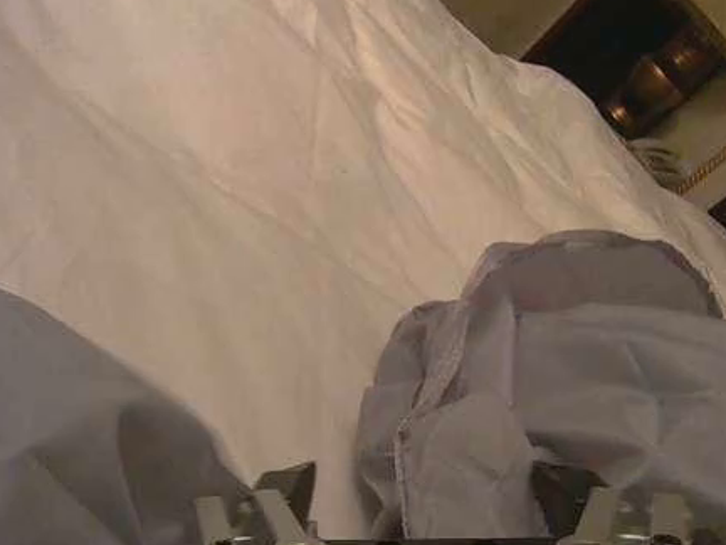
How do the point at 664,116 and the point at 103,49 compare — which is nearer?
the point at 103,49

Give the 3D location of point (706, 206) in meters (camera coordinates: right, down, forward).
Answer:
(1.204, -0.232, 2.291)

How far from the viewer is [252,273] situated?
1.149 feet

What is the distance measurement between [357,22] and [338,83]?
294mm

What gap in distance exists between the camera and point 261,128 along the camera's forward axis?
454 mm

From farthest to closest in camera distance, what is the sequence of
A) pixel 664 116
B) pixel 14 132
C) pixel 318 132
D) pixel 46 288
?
pixel 664 116
pixel 318 132
pixel 14 132
pixel 46 288

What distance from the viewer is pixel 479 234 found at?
24.95 inches

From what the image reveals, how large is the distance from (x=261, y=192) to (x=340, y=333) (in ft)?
0.337

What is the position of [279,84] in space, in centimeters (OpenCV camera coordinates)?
(-6.1, -13.7, 50.4)

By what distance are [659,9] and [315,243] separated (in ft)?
11.290

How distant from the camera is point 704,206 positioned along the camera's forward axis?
90.45 inches

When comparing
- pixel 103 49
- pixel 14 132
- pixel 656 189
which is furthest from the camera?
pixel 656 189

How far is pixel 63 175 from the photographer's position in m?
0.305

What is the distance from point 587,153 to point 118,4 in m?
1.052

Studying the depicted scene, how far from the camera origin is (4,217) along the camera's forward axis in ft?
0.870

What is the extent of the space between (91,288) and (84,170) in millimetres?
75

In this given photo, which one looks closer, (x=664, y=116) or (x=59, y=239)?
(x=59, y=239)

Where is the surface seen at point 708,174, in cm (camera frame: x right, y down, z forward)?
(123.9, -35.2, 235.4)

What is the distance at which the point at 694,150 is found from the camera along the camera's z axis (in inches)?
96.59

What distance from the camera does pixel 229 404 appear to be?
279mm

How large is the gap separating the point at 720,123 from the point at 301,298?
2.517m

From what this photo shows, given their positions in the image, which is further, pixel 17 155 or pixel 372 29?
pixel 372 29

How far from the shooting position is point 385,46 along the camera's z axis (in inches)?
32.79
